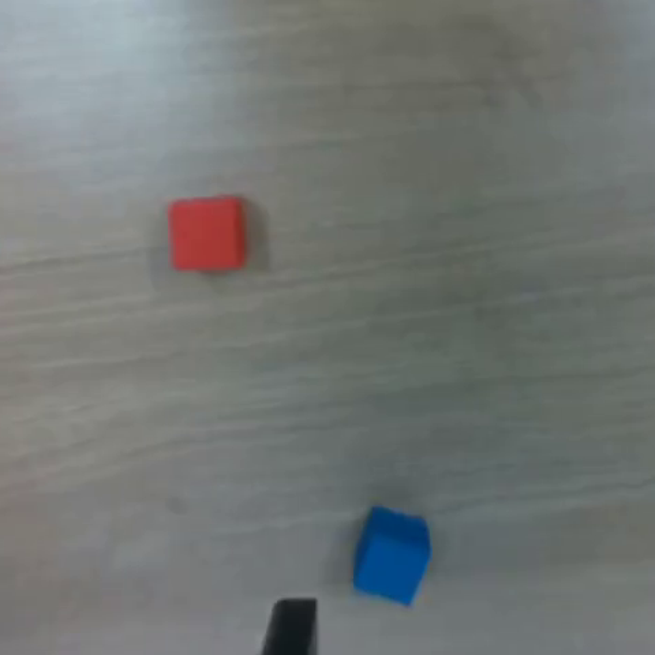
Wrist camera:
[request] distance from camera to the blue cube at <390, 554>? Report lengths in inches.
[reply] Along the camera's viewing axis, the blue cube at <390, 554> is 13.1 inches out.
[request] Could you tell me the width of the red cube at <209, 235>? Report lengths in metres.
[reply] To grasp the red cube at <209, 235>, the gripper must open about 0.027 metres.
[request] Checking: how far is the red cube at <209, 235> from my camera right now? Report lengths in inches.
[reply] The z-distance from the camera to the red cube at <209, 235> is 12.1 inches.
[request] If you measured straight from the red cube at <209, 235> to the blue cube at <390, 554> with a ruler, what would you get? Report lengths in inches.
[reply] The estimated distance from the blue cube at <390, 554> to the red cube at <209, 235> is 5.6 inches.
